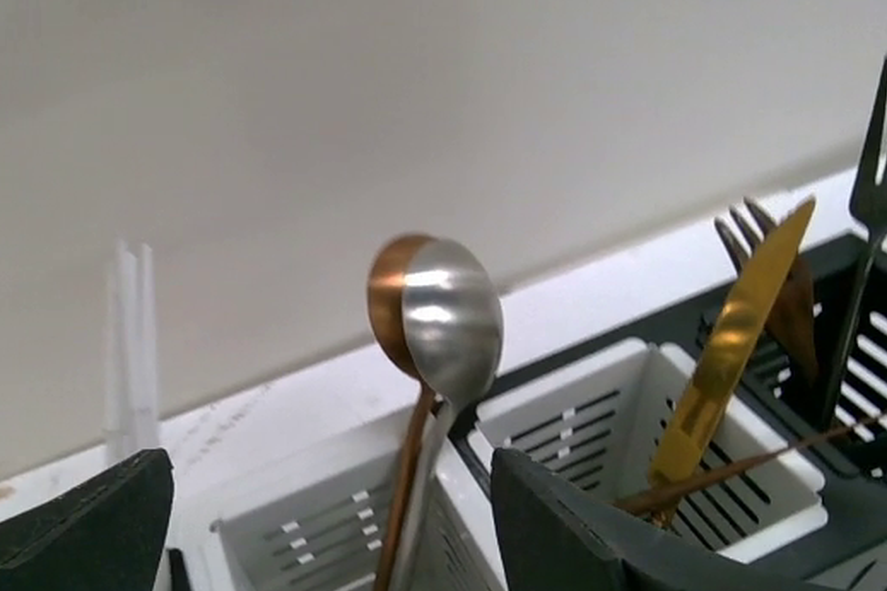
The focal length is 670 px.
Input: Horizontal alignment with the dark fork near [865, 192] requires moving which way, left or right?
Output: right
Input: Give the lateral move that would center the gripper on the gold knife.
Output: right by 13.1 centimetres
Input: What forward advance puts the fingertips level with the dark fork near [865, 192]?
Output: roughly 13.8 centimetres
Input: How deep is the gold knife relative to the fingertips, in the gripper's pointing direction?
Output: roughly 7.0 centimetres
